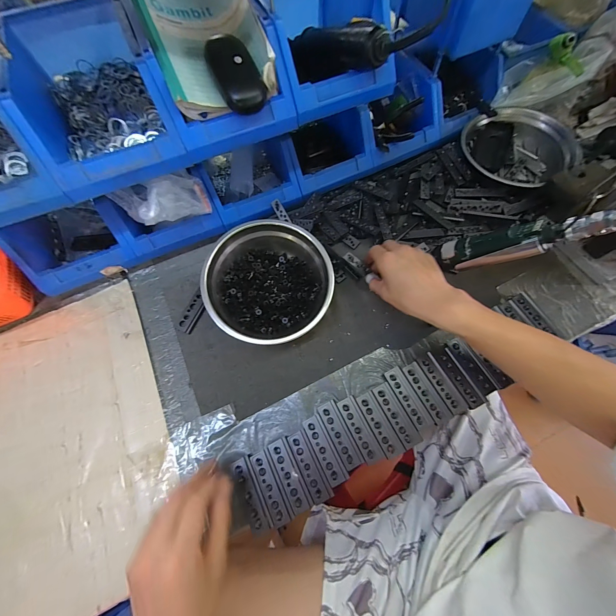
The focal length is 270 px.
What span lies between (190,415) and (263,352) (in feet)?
0.46

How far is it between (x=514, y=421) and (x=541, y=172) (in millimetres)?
505

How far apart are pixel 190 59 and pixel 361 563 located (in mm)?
732

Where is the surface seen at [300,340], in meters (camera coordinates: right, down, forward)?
(-0.012, 0.054, 0.435)

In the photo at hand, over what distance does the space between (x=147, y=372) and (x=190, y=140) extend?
341 mm

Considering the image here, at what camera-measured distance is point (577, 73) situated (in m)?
0.47

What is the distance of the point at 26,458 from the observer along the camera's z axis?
382mm

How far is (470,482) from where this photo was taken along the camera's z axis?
0.47 m

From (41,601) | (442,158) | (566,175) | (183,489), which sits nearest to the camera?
(183,489)

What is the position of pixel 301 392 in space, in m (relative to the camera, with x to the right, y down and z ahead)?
(-0.009, 0.130, 0.411)

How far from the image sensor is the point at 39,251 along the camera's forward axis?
1.456ft

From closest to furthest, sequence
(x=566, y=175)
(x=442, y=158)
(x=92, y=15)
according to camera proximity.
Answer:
(x=92, y=15), (x=566, y=175), (x=442, y=158)

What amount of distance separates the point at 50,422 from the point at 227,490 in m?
0.31

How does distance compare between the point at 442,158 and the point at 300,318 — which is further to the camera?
the point at 442,158

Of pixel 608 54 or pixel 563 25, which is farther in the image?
pixel 563 25

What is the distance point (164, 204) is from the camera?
1.277 ft

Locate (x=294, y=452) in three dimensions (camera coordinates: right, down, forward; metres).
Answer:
(-0.018, 0.198, 0.368)

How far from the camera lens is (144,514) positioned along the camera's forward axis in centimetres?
34.9

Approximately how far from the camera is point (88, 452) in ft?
1.26

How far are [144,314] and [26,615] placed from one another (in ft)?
1.28

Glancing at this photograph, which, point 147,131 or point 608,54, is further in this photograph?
point 608,54

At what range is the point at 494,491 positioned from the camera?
433 millimetres

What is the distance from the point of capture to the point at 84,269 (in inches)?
17.31
